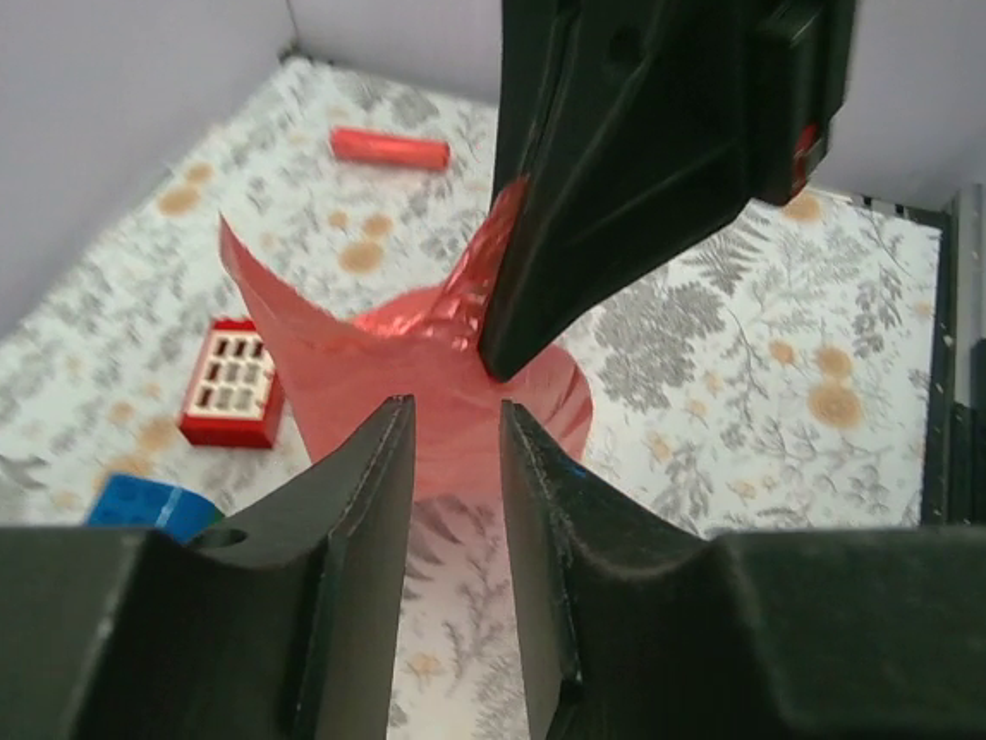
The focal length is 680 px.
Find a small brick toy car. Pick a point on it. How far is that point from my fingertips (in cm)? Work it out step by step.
Where the fingertips would meet: at (456, 415), depth: about 14.9 cm
Small brick toy car: at (232, 406), depth: about 48.1 cm
Ahead = object depth - fingertip depth = 48.1 - 14.9 = 33.2 cm
Right of the fingertips: about -16.3 cm
Down from the fingertips: about 3.3 cm
Total distance = sqrt(ahead^2 + right^2 + down^2) = sqrt(33.2^2 + (-16.3)^2 + 3.3^2) = 37.1 cm
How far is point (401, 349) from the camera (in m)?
0.167
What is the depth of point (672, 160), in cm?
15.8
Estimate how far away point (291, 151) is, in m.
0.694
